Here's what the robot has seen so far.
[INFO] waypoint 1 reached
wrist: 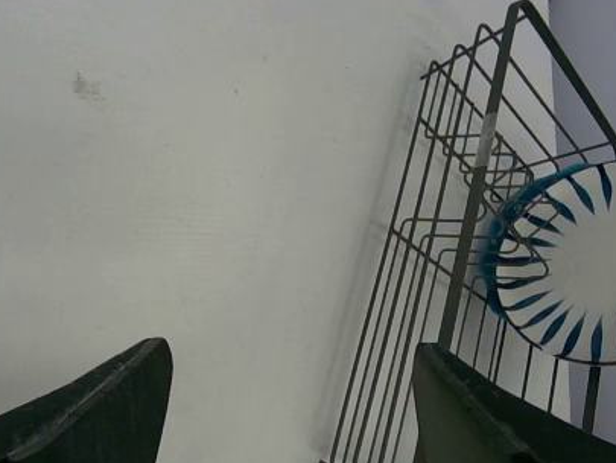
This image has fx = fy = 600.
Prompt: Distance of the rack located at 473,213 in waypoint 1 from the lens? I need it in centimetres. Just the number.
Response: 41.0

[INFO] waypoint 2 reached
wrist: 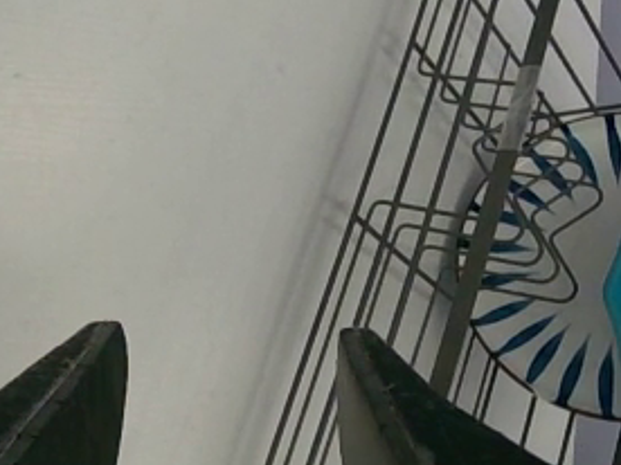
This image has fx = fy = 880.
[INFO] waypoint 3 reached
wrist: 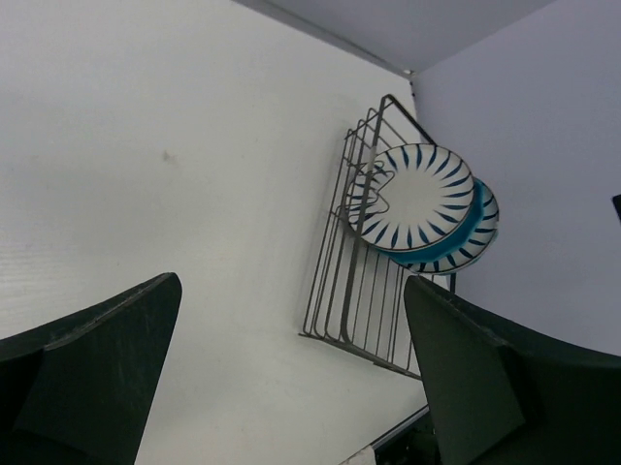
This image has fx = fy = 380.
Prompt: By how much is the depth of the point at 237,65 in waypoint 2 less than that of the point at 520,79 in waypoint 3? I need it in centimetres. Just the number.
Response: 36.6

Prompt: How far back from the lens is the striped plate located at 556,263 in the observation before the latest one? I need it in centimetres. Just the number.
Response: 55.8

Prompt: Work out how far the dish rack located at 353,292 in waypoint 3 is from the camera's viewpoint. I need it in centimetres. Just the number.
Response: 62.2

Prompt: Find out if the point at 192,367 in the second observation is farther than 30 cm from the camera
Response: yes

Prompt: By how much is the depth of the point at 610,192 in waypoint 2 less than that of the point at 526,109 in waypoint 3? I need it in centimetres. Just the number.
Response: 20.6

